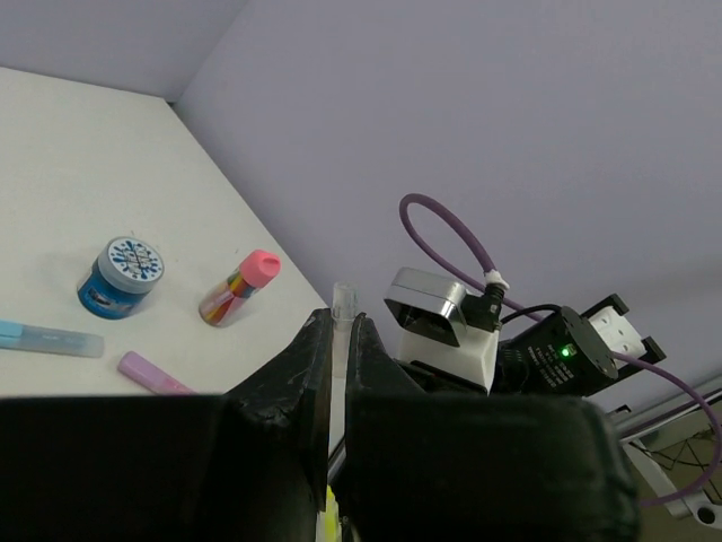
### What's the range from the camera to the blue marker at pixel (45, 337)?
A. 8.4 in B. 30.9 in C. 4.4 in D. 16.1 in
D

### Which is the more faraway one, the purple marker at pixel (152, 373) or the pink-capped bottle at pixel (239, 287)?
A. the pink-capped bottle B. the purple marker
A

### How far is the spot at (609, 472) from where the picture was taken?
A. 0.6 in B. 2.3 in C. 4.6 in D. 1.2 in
D

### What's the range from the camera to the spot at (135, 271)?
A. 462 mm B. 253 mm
A

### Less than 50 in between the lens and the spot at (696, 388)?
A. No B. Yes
B

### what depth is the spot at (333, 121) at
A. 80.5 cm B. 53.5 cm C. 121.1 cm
A

